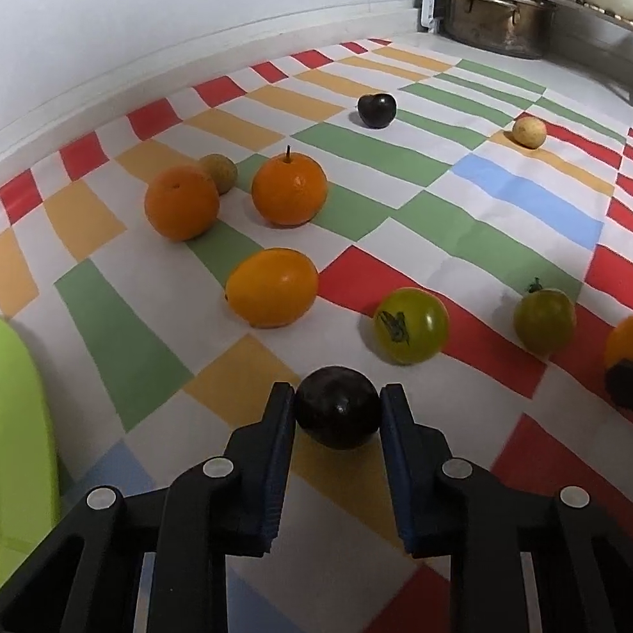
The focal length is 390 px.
Input: Reading the scene right to left like a line of text, which comes first, the pale fruit at (527, 131) or the dark plum?
Output: The pale fruit
Input: A tight bounding box around the pale fruit at (527, 131) must grow to also include the dark plum. Which side edge has to be pushed outward, the right or left one?
Output: Left
Input: Pulling a blind down over this picture from the top, which disappears first: the dark plum or the pale fruit at (527, 131)?
Output: The pale fruit
Input: Would the dark plum need a longer hook than the pale fruit at (527, 131) to pull it in to the camera?
Output: No
Input: If a radar at the camera scanned the scene, which of the pale fruit at (527, 131) or the dark plum would give the longer echo delay?
Output: The pale fruit
Input: Sweeping a ruler's edge top-to-bottom across the picture, which object does it meet first, the pale fruit at (527, 131) or the dark plum?
Output: The pale fruit
